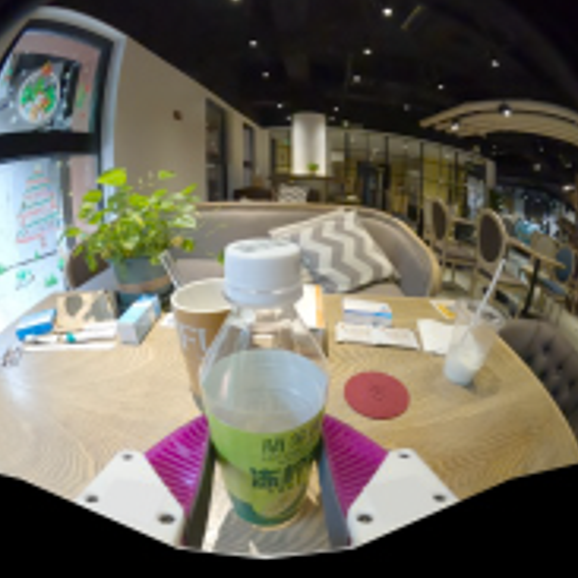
How far do you reckon the red coaster near 377,396 is from the small white cup near 465,352? Round it.
0.14 m

How far do you reckon the paper cup near 200,314 is from the notebook near 374,323? Round it.
0.35 m

How far do you reckon the round wooden table near 55,399 is from the potted green plant near 134,225? Round it.
0.32 m

How far do you reckon the spot at 266,361 is from the spot at 437,222? Round it.
3.09 m

How far do you reckon the spot at 364,481 is from the spot at 213,377? Round it.
0.07 m

How far do you reckon the spot at 481,203 is from the spot at 434,450? Round it.
7.27 m

